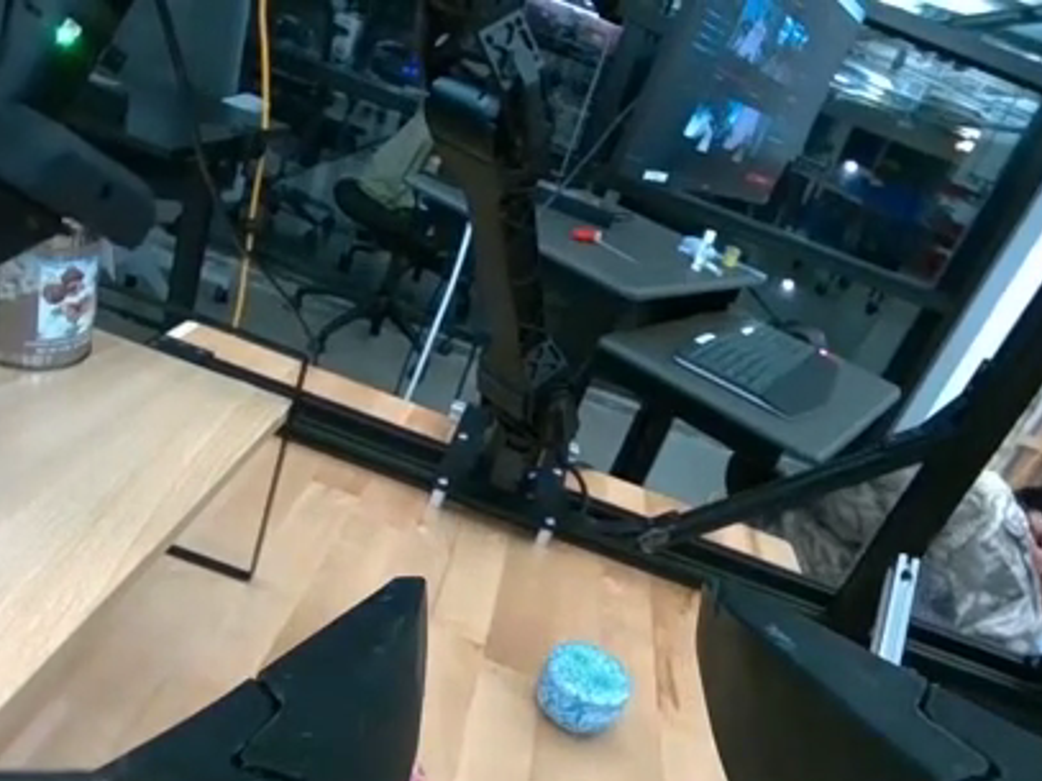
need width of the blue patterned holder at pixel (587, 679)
Looks like 5.9 cm.
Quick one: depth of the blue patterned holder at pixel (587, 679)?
About 57.3 cm.
